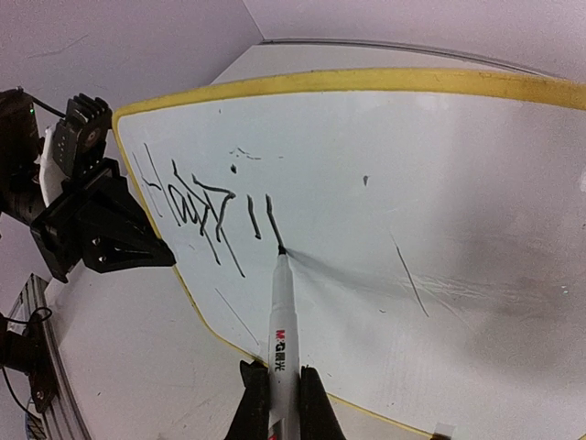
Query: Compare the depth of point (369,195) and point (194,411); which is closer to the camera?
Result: point (369,195)
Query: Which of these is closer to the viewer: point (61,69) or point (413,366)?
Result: point (413,366)
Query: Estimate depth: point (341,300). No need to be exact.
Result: 5 inches
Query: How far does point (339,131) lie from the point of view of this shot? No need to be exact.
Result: 4 inches
